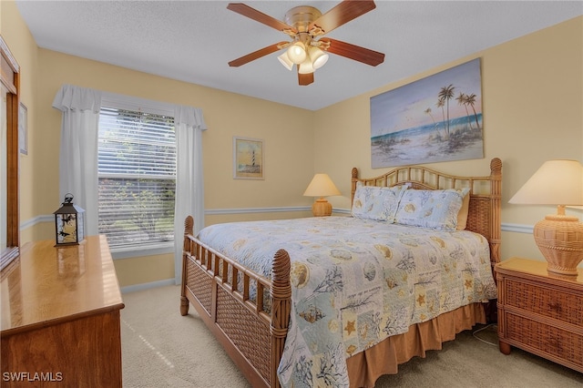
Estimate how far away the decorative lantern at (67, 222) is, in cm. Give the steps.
Edge pixels: (68, 193), (70, 245)
Real size ≈ 31.7 cm
Size in the image = √((70 − 68)² + (245 − 193)²) = 52 px
Focal length ≈ 270 px
Distance = focal length × real size / size in the image = 270 × 31.7 / 52 = 164.6 cm
